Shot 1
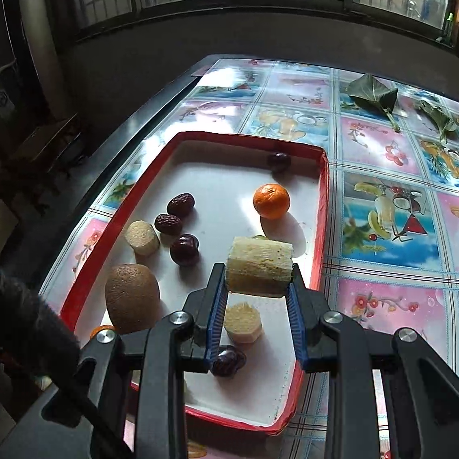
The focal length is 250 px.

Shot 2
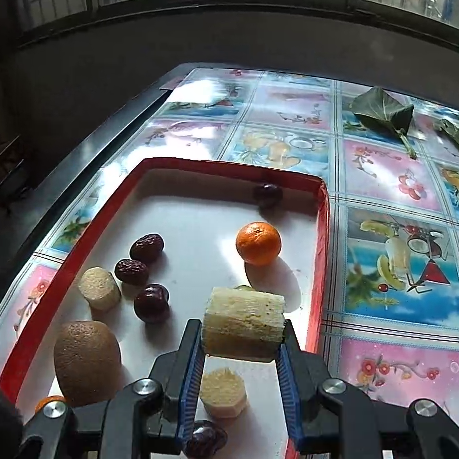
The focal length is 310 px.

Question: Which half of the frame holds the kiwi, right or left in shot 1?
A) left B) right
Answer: A)

